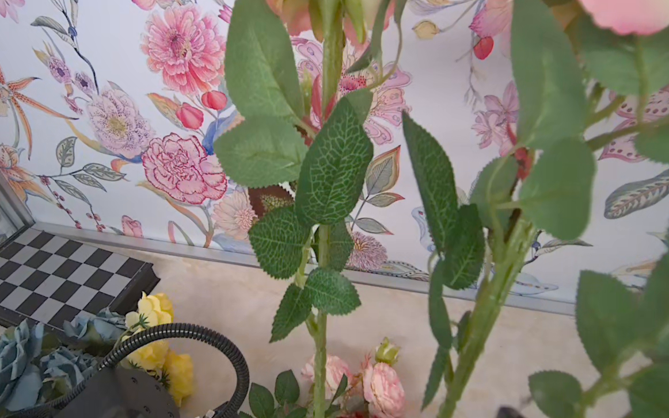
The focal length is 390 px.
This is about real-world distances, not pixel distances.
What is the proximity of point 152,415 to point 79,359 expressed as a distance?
22.1cm

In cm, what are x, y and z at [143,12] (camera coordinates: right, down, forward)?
(-23.9, -22.7, 47.0)

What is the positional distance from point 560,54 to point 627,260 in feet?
1.75

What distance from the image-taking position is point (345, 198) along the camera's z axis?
0.15m

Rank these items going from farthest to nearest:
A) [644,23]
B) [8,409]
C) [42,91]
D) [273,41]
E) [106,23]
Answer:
[42,91] → [106,23] → [8,409] → [273,41] → [644,23]

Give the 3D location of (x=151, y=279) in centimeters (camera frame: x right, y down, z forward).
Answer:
(-31.0, 11.0, 62.9)

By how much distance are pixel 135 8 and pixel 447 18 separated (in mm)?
371

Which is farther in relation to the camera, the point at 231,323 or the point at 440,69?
the point at 231,323

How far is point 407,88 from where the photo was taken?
1.509 feet

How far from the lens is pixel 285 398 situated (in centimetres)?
46.4

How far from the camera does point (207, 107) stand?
528mm

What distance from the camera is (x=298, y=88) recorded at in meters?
0.15

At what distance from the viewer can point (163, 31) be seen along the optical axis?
18.85 inches

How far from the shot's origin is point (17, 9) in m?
0.51

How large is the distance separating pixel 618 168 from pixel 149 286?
2.216 feet

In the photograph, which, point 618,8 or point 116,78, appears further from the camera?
point 116,78

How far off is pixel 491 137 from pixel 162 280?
556 mm

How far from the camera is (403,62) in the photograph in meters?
0.44

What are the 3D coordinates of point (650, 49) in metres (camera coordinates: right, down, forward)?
(0.094, -0.045, 0.123)

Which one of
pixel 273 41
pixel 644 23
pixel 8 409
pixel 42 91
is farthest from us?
pixel 42 91

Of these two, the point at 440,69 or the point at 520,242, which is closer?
the point at 520,242

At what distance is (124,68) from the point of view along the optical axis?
522 millimetres

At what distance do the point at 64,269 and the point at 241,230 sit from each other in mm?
306
